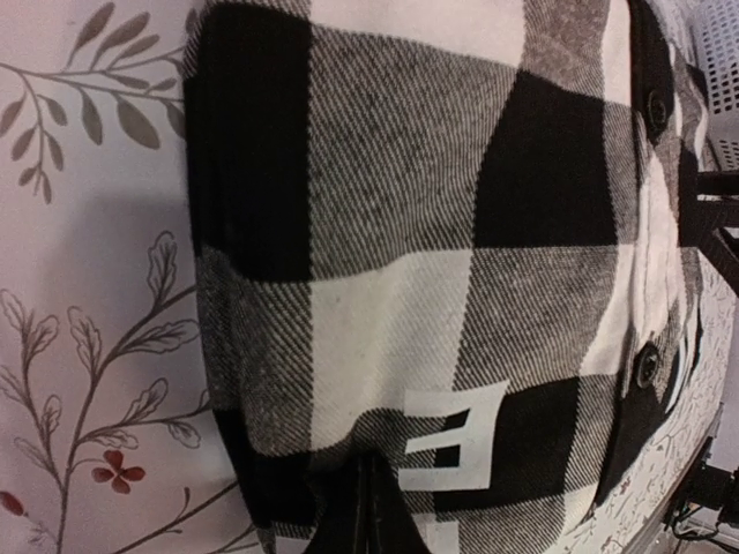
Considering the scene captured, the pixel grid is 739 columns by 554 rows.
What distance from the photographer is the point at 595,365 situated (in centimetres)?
8.9

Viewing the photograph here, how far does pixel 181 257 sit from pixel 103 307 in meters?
0.021

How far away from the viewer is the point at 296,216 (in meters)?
0.064

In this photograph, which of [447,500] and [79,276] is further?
[447,500]

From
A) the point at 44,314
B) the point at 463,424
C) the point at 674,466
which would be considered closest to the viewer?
the point at 44,314

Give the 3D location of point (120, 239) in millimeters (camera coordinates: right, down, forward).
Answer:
(-51, -7, 71)

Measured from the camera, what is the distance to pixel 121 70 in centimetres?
6.7

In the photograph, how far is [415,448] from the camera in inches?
3.38

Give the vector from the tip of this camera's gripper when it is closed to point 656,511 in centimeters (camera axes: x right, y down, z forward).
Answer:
(34.2, 23.2, 22.2)

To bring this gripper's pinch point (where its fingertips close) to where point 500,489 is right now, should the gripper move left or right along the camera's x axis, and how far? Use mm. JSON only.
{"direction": "right", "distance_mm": 35}

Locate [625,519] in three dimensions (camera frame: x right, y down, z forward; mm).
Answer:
(228, 218, 246)

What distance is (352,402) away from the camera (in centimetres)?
7.6

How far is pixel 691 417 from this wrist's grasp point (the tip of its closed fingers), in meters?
0.458

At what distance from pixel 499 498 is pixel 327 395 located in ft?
0.195

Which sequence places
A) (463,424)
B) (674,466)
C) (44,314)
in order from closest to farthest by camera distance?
(44,314) → (463,424) → (674,466)

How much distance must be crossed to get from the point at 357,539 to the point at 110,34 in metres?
0.116

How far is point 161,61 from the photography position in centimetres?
7.1

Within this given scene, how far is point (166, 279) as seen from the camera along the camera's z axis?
77 mm

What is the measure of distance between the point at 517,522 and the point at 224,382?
8.8cm

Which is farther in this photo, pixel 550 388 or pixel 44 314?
pixel 550 388

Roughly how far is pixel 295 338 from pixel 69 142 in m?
0.063

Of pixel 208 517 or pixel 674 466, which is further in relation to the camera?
pixel 674 466

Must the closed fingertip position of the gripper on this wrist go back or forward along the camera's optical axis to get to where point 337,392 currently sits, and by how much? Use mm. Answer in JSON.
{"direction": "back", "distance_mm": 20}

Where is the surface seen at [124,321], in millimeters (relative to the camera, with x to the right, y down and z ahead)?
(-51, 11, 72)

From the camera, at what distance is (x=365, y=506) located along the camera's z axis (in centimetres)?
7.3

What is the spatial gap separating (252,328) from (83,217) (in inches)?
1.72

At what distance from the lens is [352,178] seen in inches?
2.52
